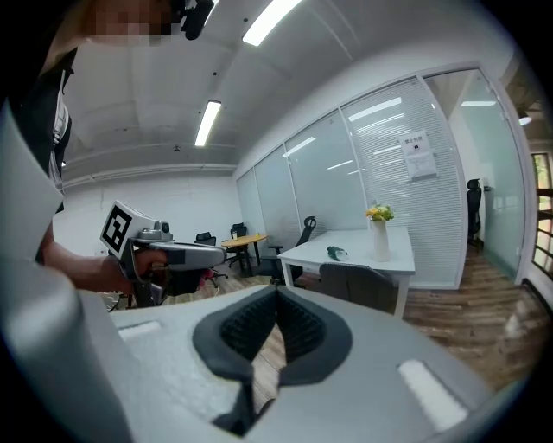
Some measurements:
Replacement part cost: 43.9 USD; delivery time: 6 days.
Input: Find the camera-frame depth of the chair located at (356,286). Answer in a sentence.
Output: Relative to the camera, the chair located at (356,286) sits at a depth of 0.57m.
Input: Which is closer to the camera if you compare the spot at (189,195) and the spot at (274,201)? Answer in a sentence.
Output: Comparing the spot at (189,195) and the spot at (274,201), the smaller distance from the camera belongs to the spot at (274,201).
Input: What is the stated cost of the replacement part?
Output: The stated cost of the replacement part is 43.9 USD.
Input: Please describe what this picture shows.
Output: The picture shows a wide-angle view of an office with tables, chairs and glass partitions, with a gripper in the foreground and a person at the left holding a similar device bearing a black-and-white marker.
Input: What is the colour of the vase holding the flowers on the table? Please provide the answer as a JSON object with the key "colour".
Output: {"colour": "white"}
